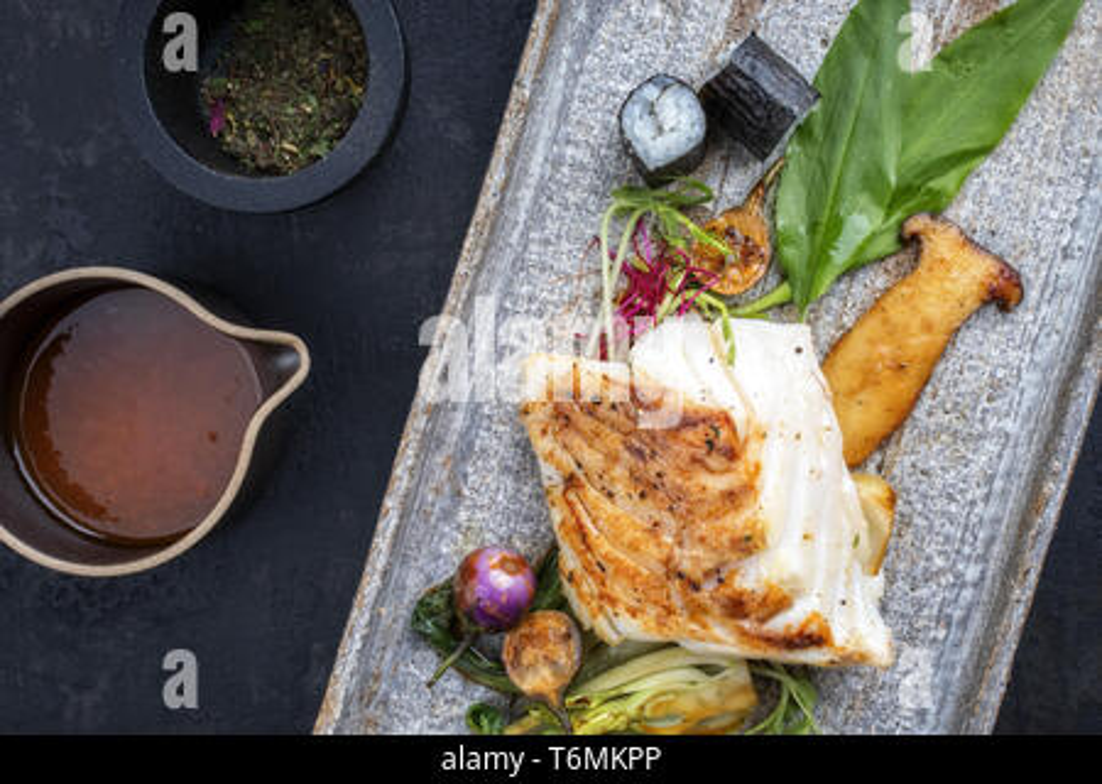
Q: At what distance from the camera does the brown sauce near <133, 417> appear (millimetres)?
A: 489 millimetres
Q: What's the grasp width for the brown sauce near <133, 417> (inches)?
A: 2.9 inches
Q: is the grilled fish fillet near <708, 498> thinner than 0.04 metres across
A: no
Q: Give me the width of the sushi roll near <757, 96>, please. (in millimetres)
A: 31 millimetres
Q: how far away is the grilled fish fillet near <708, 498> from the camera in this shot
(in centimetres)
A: 43.2 centimetres
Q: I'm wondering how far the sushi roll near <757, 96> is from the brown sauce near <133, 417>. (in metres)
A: 0.220 metres
